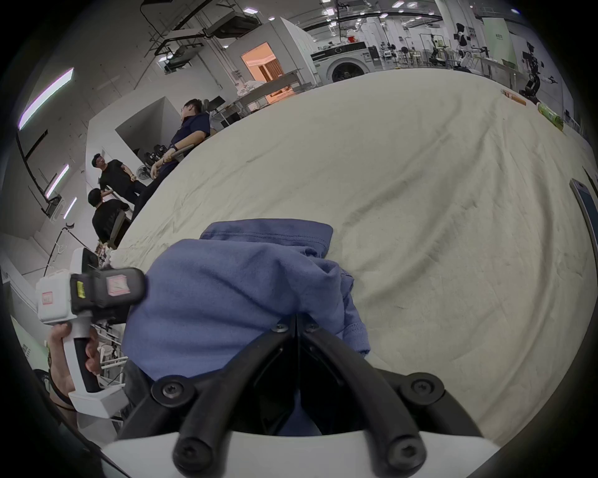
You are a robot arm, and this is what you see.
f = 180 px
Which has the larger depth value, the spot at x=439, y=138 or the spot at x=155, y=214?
the spot at x=155, y=214
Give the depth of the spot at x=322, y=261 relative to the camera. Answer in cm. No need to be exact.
about 15 cm
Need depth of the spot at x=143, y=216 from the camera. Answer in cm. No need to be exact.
about 61 cm
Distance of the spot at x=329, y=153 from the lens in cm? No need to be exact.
about 21 cm
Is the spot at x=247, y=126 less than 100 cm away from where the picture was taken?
yes
